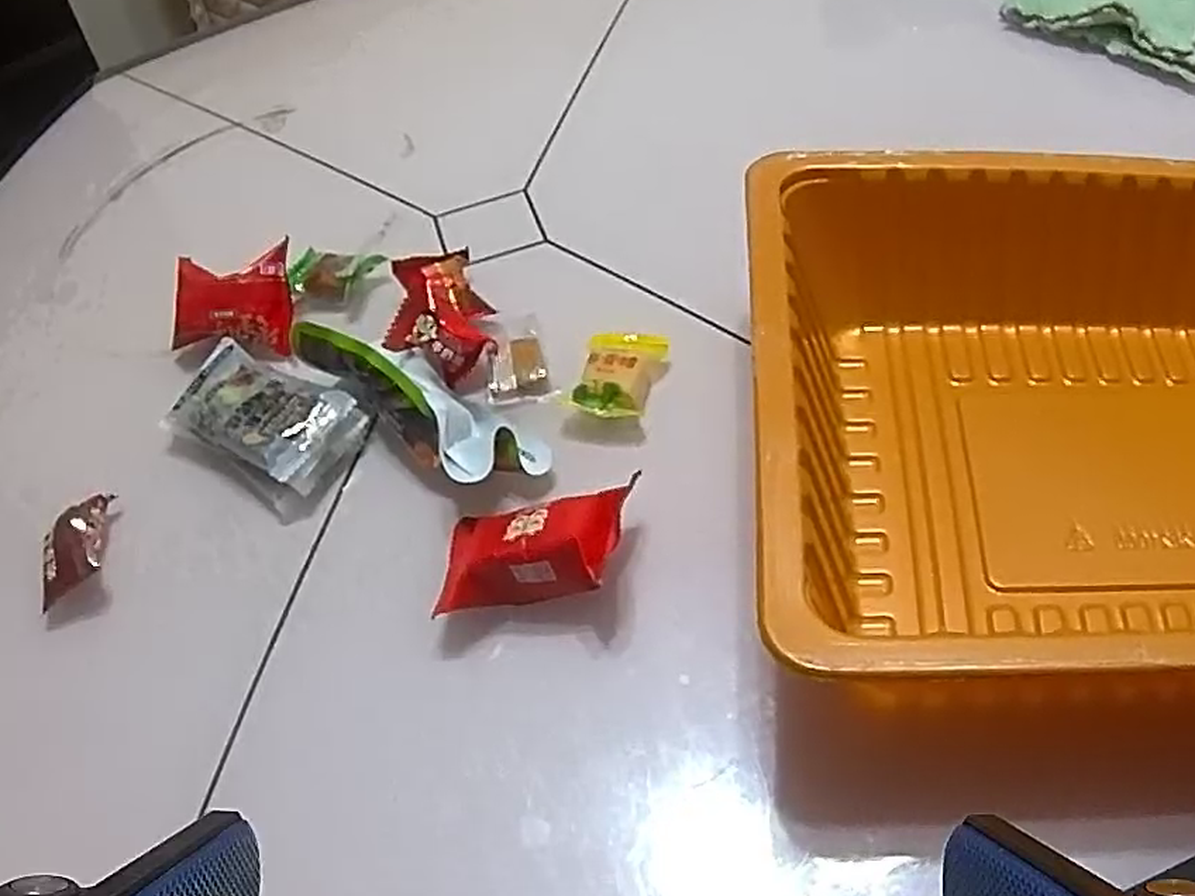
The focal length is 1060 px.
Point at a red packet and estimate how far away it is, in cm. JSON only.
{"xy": [536, 552], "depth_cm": 32.2}
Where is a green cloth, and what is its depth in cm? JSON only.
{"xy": [1154, 19], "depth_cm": 47.5}
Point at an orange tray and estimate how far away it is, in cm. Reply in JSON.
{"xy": [1077, 413], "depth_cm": 35.6}
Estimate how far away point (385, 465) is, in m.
0.392
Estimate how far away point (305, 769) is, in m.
0.324
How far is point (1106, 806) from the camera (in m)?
0.279
